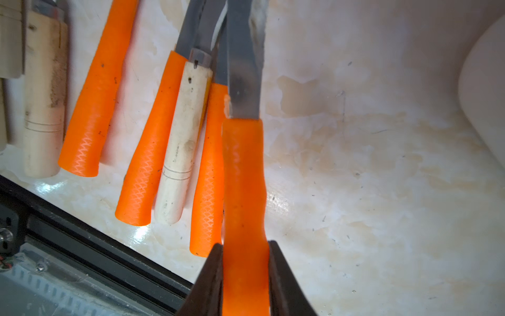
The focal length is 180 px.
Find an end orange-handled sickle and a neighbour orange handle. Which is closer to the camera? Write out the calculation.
End orange-handled sickle: at (246, 248), depth ≈ 7.5 cm
Neighbour orange handle: at (88, 126), depth ≈ 14.6 cm
Depths: 7.5 < 14.6
Closer: end orange-handled sickle
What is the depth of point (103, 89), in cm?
14.1
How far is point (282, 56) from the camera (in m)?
0.135
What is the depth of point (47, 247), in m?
0.207
